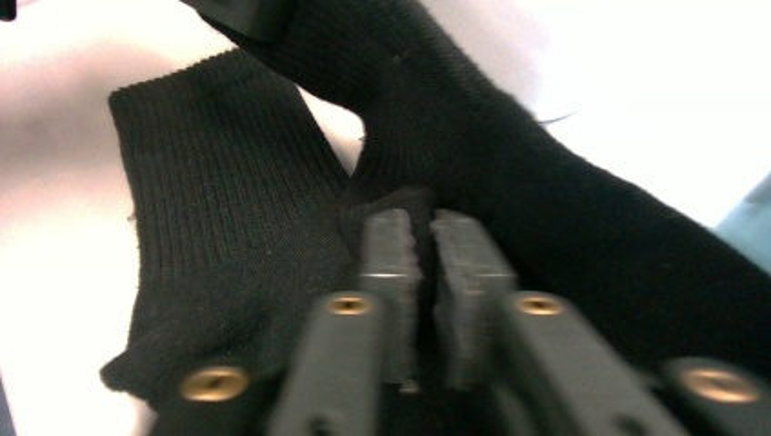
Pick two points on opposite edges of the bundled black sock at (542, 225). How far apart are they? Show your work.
Real size ≈ 12.1 cm
Opposite edges: (290, 29), (709, 355)
Size in pixels = √((709 - 290)² + (355 - 29)²) = 531 px
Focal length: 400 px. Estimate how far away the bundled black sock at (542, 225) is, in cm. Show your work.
Distance = focal length · real size / size in pixels = 400 · 12.1 / 531 = 9.1 cm
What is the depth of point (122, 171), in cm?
15.8
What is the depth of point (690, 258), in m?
0.085
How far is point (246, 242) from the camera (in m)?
0.111
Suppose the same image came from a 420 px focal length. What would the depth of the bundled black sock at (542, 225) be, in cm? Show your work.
Distance = focal length · real size / size in pixels = 420 · 12.1 / 531 = 9.6 cm
